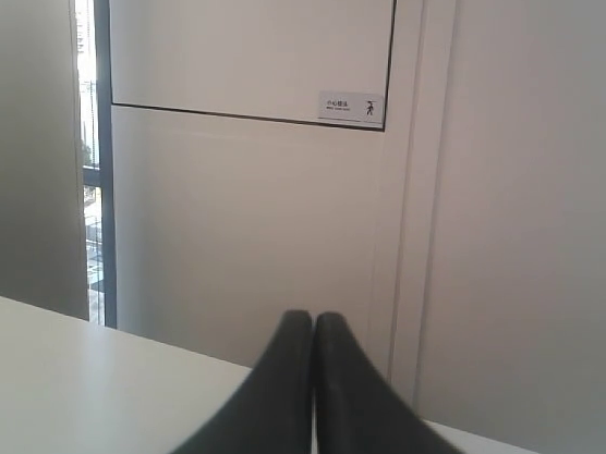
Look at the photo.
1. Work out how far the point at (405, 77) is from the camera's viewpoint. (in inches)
42.5
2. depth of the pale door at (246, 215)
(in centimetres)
137.5
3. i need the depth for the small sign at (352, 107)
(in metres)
1.170
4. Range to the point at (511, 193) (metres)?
1.026
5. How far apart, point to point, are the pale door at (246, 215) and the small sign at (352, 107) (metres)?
0.400
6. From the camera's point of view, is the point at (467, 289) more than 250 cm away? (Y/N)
N
